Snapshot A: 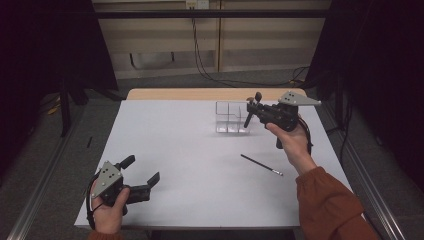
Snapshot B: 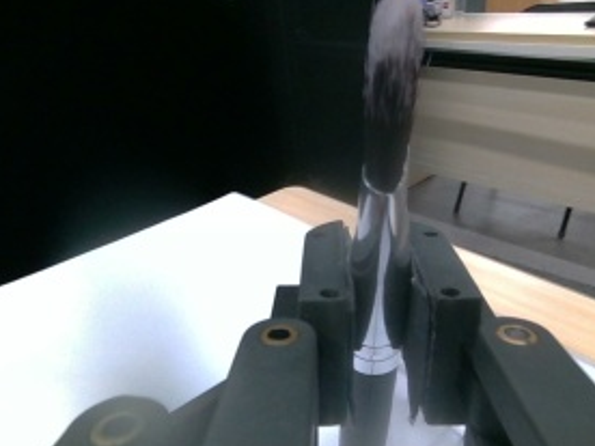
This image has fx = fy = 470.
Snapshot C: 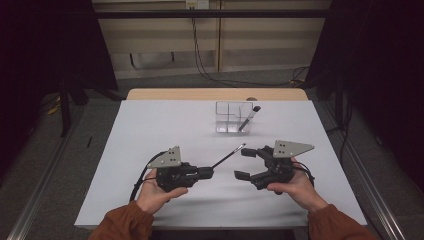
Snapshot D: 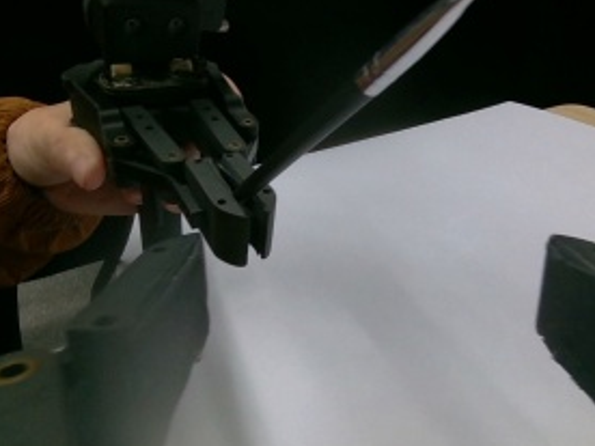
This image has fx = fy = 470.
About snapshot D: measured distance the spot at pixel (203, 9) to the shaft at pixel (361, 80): 15.0 cm
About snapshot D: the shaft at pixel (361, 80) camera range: 10.6 cm
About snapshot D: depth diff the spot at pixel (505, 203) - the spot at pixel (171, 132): 15.4 cm
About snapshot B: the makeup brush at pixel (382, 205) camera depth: 7.6 cm
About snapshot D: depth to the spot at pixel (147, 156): 19.2 cm
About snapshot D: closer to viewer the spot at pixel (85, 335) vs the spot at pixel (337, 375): the spot at pixel (85, 335)
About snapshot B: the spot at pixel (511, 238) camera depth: 171.4 cm
